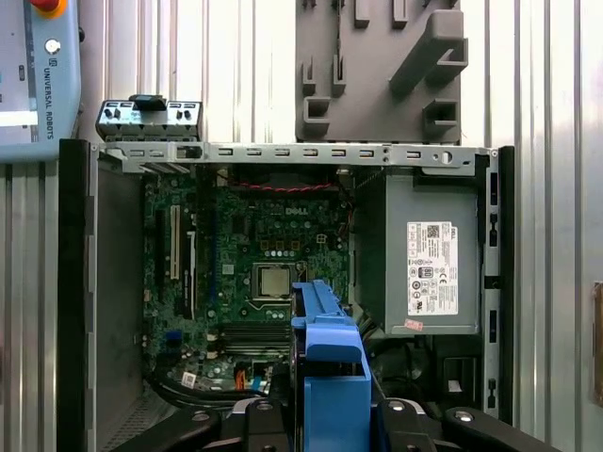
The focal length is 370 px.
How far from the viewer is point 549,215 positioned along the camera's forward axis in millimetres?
473

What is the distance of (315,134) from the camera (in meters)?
0.451

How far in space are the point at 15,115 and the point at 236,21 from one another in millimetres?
280

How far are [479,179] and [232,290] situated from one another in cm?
28.9

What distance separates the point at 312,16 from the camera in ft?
1.503

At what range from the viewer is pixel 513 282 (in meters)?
0.296

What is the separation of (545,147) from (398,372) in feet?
1.125

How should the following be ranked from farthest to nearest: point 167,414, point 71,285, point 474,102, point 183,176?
point 474,102, point 183,176, point 167,414, point 71,285

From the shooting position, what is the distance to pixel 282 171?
30.4 centimetres

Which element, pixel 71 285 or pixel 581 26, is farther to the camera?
pixel 581 26

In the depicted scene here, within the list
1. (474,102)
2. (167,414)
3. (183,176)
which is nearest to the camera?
(167,414)

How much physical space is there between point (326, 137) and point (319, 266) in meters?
0.158

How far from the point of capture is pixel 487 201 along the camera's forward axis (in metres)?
0.300

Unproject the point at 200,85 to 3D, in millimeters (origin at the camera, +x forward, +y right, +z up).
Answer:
(457, -125, 180)

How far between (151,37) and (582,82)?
0.551 meters

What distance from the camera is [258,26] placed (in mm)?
461

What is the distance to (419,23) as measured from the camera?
18.16 inches

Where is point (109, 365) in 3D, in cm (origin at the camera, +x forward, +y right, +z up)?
(35.3, -18.4, -12.9)

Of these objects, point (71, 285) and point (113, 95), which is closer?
point (71, 285)

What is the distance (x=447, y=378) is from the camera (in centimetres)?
31.2

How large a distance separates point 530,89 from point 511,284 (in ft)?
1.027

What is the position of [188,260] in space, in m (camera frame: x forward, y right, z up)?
(0.372, -0.113, -0.030)

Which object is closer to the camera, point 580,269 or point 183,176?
point 183,176
